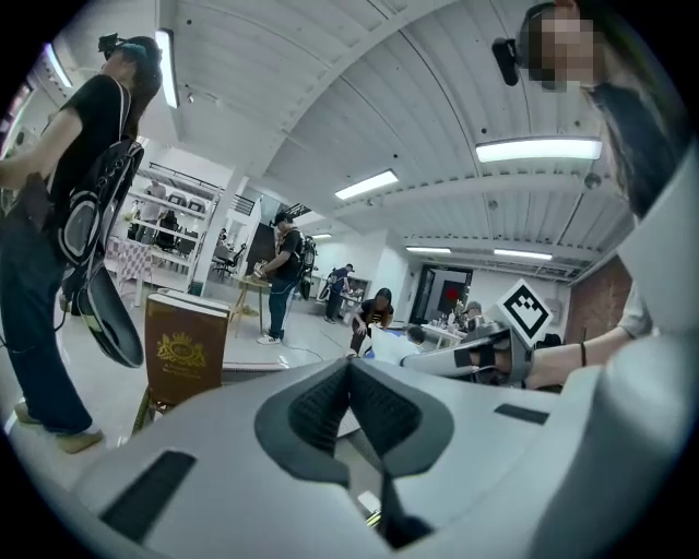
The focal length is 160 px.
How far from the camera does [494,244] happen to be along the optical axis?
2848 millimetres

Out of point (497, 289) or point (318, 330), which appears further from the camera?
point (497, 289)

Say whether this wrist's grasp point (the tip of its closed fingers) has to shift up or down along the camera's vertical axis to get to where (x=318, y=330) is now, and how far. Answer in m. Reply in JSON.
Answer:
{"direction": "down", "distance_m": 0.938}

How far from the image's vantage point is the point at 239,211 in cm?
666.2

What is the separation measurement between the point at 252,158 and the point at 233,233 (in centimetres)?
530.1

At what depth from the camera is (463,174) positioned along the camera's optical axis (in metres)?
1.712

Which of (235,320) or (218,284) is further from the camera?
(218,284)

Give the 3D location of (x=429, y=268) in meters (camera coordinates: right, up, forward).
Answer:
(2.715, 0.353, 5.136)

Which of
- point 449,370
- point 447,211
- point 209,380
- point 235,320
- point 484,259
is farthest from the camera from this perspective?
point 484,259

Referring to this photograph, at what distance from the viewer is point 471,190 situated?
1.760m

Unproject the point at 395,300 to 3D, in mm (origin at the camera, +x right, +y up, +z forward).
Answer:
(1440, -670, 4822)

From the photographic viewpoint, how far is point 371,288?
4098mm

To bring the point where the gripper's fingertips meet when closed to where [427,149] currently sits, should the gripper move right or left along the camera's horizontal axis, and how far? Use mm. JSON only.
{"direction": "right", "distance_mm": 954}

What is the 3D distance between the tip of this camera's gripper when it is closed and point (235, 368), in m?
0.495

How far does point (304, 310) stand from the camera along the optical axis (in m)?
4.002

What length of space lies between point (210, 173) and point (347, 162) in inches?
246.43

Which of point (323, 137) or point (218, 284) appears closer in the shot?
point (323, 137)

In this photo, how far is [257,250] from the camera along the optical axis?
19.840 ft

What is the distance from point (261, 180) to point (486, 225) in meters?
4.620

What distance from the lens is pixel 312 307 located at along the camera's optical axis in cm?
415.9

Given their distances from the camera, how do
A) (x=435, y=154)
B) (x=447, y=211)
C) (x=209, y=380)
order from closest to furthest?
(x=209, y=380) < (x=435, y=154) < (x=447, y=211)

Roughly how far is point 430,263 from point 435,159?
3868mm

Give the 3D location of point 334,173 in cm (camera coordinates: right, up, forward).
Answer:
(-23.3, 184.8, 258.1)

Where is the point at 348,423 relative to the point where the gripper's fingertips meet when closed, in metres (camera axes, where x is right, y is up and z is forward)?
(-0.006, -0.260, 0.179)

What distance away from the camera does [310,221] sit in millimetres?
4824

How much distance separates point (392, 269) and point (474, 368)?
4.486 metres

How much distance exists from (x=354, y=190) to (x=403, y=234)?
2.478 metres
